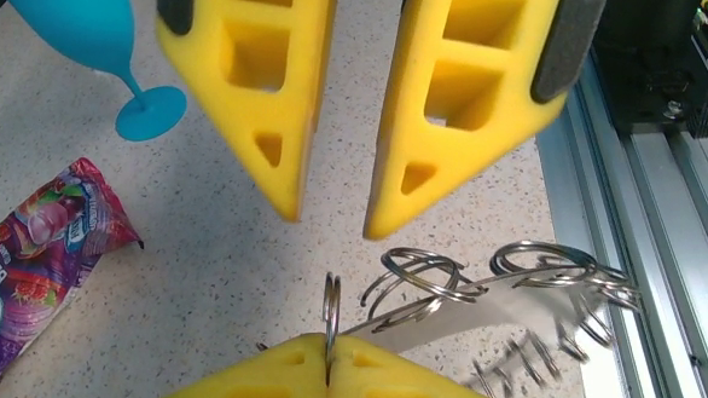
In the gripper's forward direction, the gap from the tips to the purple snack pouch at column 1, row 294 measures 18.3cm.
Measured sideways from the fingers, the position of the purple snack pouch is 22.7cm left.
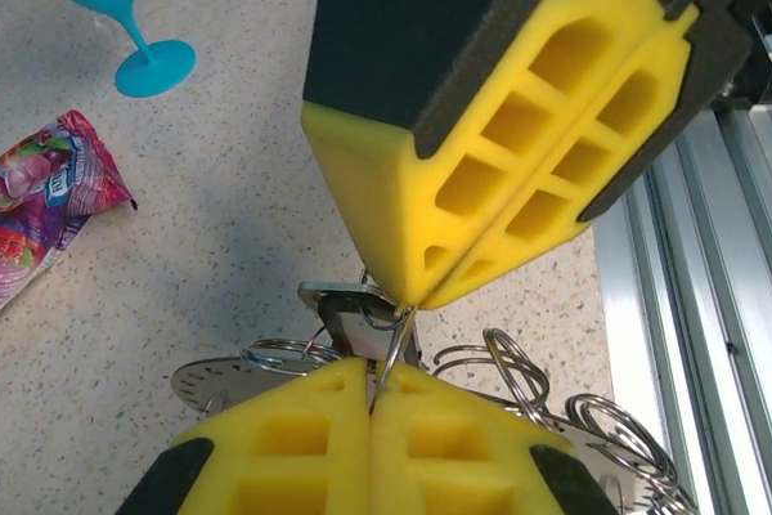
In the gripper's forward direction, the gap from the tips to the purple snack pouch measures 20.3cm.
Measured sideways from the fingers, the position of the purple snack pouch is 21.6cm left.
